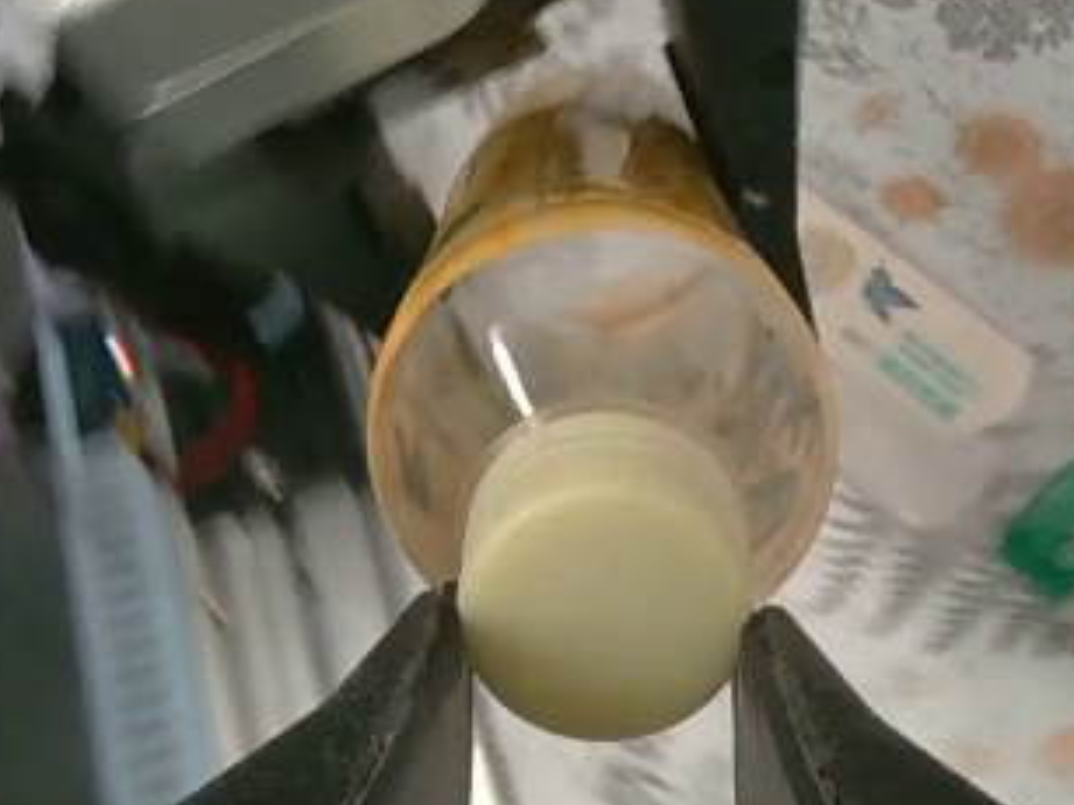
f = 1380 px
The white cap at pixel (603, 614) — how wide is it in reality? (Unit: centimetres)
2.8
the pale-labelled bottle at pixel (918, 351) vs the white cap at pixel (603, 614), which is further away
pale-labelled bottle
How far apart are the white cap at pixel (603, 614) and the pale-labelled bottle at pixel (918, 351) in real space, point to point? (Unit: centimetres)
29.6
